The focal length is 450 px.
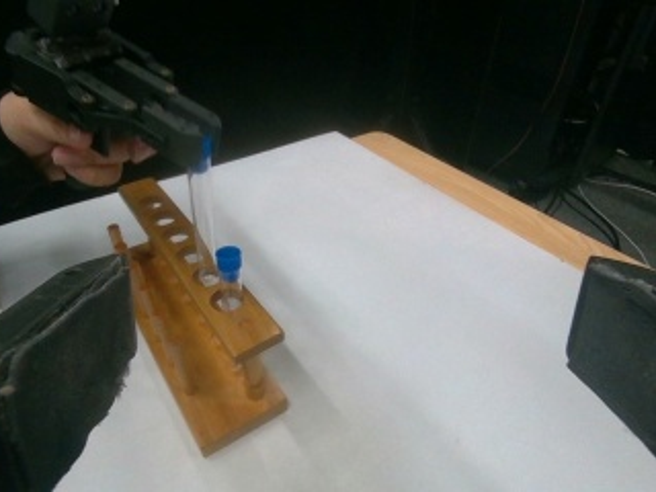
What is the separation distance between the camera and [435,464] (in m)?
0.30

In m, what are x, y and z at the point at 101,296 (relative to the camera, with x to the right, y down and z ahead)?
(-0.039, 0.009, 0.074)

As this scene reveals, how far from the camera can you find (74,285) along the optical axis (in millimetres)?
71

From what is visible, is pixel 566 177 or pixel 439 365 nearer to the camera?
pixel 439 365

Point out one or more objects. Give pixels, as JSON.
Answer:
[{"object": "wooden rack", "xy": [210, 349]}]

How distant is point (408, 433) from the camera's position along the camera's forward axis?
0.32 metres

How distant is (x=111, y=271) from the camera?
0.08m

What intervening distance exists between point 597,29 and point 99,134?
5.377ft

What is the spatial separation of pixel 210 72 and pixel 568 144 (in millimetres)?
1300

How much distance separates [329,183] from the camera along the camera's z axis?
0.60 meters

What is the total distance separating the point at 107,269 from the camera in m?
0.08

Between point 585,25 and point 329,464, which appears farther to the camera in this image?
point 585,25

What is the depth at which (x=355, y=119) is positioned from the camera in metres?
1.71

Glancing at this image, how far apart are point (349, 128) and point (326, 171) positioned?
114.7 centimetres

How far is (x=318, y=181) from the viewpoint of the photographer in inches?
23.60

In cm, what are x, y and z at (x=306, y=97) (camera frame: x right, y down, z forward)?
(-7.6, -51.0, 152.6)

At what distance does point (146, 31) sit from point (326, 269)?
0.98 m

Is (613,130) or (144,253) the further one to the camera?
(613,130)
